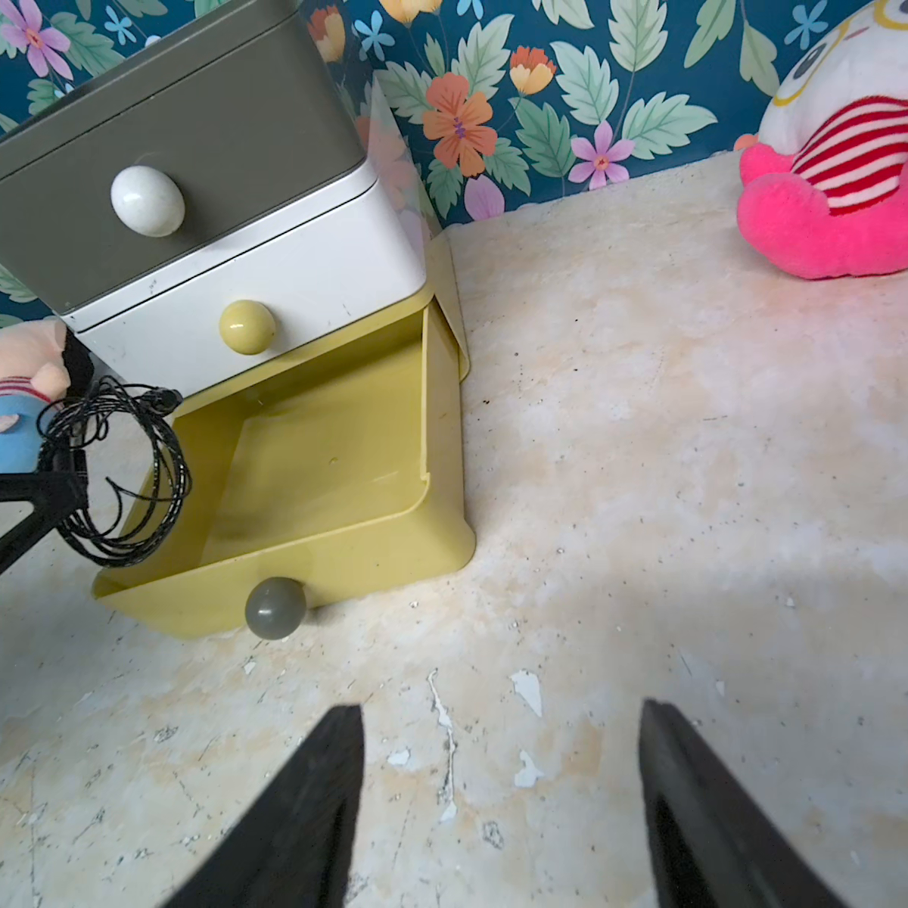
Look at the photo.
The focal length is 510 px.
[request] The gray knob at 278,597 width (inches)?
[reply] 1.1 inches
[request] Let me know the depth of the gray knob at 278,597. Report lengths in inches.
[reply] 10.0 inches
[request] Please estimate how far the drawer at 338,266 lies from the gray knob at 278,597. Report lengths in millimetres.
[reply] 168 millimetres
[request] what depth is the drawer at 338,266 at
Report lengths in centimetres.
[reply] 28.4 centimetres
